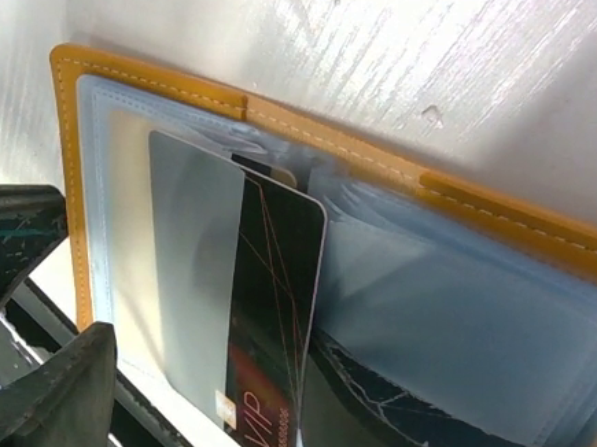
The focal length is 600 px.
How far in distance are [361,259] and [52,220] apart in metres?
0.099

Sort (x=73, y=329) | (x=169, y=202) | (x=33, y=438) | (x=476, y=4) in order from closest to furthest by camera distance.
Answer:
(x=33, y=438) → (x=476, y=4) → (x=169, y=202) → (x=73, y=329)

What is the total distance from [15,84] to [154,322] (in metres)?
0.085

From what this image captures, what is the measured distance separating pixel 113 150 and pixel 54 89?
2.7 cm

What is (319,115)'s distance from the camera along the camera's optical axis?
12.6 centimetres

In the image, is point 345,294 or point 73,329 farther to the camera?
point 73,329

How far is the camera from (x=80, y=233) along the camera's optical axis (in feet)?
0.581

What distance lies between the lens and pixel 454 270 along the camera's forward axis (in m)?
0.116

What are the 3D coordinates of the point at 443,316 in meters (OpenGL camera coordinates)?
(0.028, -0.018, -0.121)

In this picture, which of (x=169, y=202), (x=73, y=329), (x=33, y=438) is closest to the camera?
(x=33, y=438)

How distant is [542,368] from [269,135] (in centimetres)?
7.0

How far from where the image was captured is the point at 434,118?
0.114m

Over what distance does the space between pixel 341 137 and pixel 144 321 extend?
0.297ft

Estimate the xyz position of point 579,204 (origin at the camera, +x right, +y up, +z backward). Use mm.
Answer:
(46, 3, -107)

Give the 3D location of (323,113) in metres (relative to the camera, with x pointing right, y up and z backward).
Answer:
(0.004, 0.022, -0.125)

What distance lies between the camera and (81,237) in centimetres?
17.8

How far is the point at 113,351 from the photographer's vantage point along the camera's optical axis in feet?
0.439

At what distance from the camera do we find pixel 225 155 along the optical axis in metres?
0.131

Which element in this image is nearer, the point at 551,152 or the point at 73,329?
the point at 551,152

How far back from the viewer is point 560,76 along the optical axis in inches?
3.98

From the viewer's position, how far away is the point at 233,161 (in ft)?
0.428

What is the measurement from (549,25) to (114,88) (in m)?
0.095
